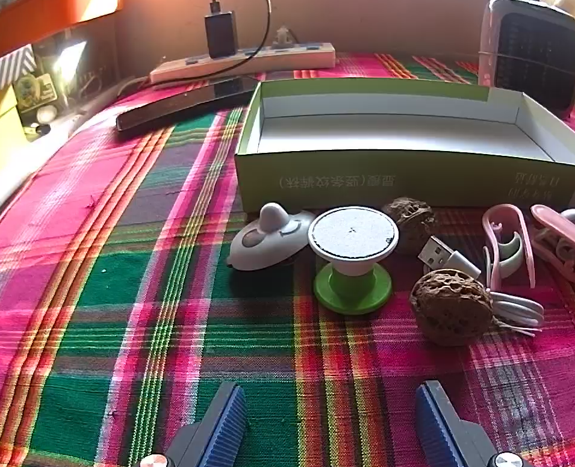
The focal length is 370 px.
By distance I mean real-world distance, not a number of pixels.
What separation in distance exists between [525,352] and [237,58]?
1.568 ft

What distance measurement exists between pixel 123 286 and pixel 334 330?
0.352 ft

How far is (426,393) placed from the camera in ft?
0.32

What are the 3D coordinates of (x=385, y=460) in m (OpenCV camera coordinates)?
(0.030, 0.071, 0.098)

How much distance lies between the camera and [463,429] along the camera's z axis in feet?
0.25

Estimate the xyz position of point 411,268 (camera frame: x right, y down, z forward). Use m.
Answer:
(0.057, 0.015, 0.164)

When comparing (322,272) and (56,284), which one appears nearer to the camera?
(322,272)

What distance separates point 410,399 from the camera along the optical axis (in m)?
0.11

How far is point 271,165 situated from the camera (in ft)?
0.62

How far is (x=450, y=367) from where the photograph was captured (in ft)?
0.40

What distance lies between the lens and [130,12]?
0.55 metres

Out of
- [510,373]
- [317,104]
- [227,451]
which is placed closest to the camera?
[227,451]

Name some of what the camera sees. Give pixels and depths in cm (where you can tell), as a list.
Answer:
- green-and-white spool [354, 261]: 12.6 cm
- orange tray [47, 11]
- white USB cable [498, 297]
- open green-and-white box [414, 177]: 18.8 cm
- grey-white gadget [264, 243]: 15.5 cm
- black charger [221, 34]: 46.1 cm

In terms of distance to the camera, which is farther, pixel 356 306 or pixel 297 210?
pixel 297 210

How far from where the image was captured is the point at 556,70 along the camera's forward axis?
0.946 feet

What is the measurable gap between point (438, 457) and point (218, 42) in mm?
528

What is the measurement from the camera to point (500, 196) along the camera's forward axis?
18.9 cm

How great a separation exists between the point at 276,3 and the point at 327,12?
8.8 centimetres
